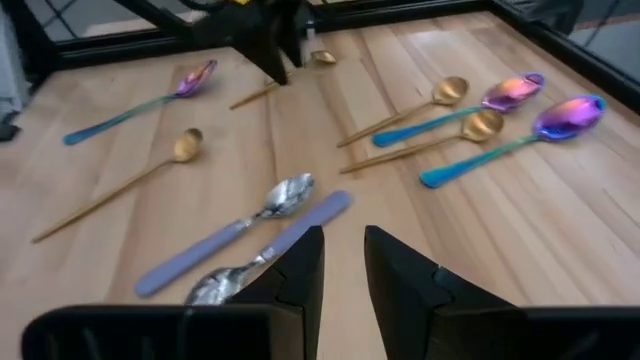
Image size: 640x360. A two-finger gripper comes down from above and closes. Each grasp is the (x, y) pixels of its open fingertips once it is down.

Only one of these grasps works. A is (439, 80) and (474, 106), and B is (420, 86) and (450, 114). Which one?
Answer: A

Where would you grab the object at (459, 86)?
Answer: [[430, 80], [474, 109]]

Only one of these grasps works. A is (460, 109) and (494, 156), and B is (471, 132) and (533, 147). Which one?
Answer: A

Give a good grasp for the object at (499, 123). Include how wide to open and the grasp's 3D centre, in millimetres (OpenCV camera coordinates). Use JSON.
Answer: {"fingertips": [[452, 123], [510, 138]], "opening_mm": 59, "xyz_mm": [171, -54, 340]}

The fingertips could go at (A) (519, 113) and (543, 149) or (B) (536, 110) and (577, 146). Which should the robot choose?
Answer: B

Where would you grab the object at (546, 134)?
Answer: [[520, 117], [609, 130]]

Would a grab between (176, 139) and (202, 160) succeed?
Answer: Yes

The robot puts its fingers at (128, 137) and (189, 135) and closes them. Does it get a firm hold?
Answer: No

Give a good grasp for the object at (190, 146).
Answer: [[167, 140], [213, 159]]

